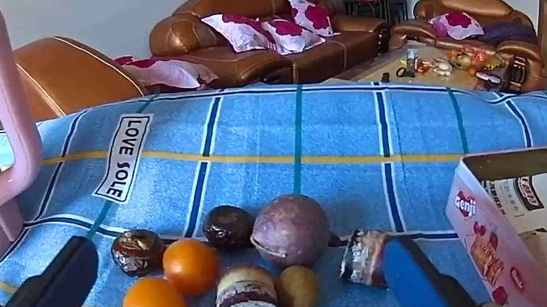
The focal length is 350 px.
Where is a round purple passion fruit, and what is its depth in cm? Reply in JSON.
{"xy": [291, 232], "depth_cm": 19.2}
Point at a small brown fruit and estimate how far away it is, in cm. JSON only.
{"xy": [298, 283], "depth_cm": 17.7}
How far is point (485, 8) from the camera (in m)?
2.72
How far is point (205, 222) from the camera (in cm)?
23.2
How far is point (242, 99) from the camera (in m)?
0.33
